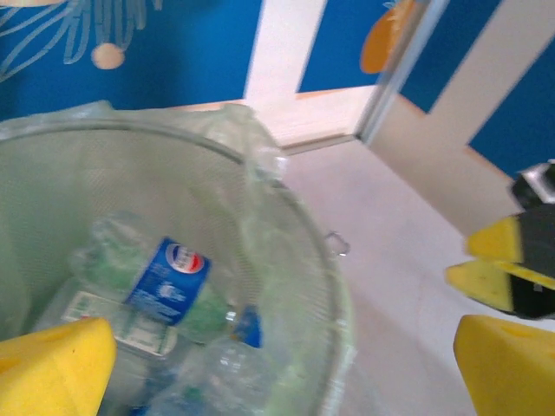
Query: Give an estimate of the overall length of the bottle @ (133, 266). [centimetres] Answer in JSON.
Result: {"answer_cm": 11.6}
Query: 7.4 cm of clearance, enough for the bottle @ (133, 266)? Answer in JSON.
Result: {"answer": true}
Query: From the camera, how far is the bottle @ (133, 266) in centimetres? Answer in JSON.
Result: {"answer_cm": 23.5}
